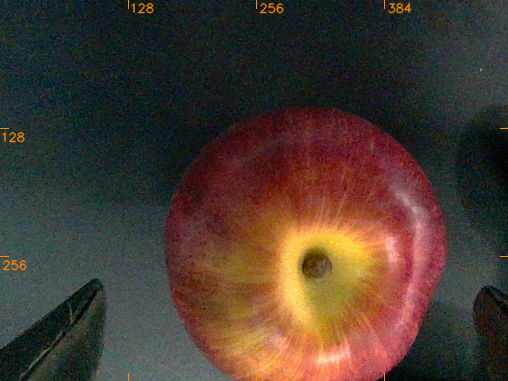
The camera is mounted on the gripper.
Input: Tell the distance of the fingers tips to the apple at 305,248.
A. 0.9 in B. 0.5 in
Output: B
